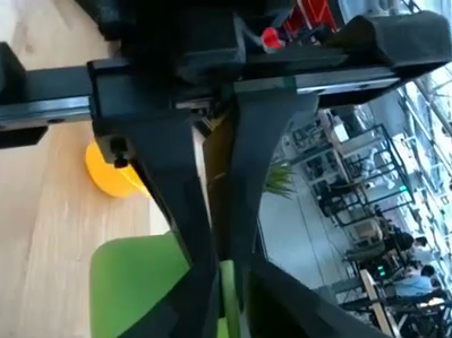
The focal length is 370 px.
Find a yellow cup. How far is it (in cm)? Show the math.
Pixel: (117, 181)
Edges: (85, 157), (136, 191)
Size in the image = sqrt((136 - 85)^2 + (191 - 157)^2) = 61 px
True size: about 5.8 cm
Distance from the camera = focal length * true size / size in the image = 370 * 5.8 / 61 = 35.2 cm
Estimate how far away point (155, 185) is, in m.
0.120
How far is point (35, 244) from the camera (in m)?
0.266
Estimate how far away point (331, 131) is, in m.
3.785
